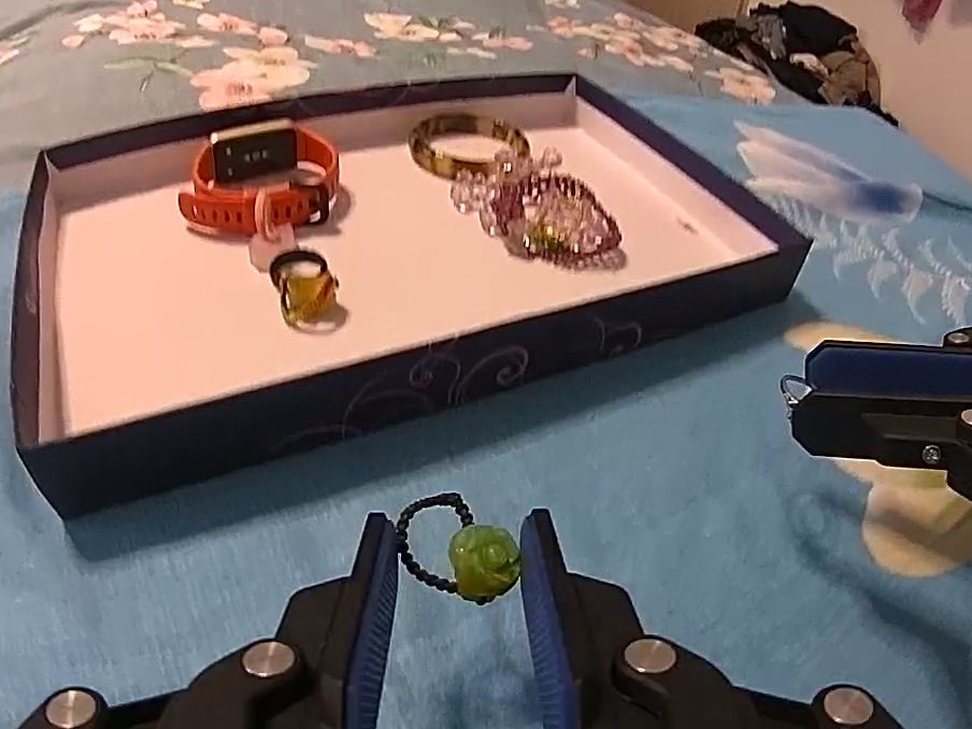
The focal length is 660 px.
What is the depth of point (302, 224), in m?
0.269
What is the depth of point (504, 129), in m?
0.339
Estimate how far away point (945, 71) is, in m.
1.194
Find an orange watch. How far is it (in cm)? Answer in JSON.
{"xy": [241, 154], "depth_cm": 28.1}
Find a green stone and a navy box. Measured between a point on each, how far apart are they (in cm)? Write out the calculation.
Green stone: at (486, 556), depth ≈ 12.4 cm
Navy box: at (157, 367), depth ≈ 20.5 cm
Offset in the image plane ≈ 11.1 cm
Depth offset = 20.5 - 12.4 = 8.1 cm
Total distance = √(offset in the image plane² + depth offset²) = √(11.1² + 8.1²) = 13.7 cm
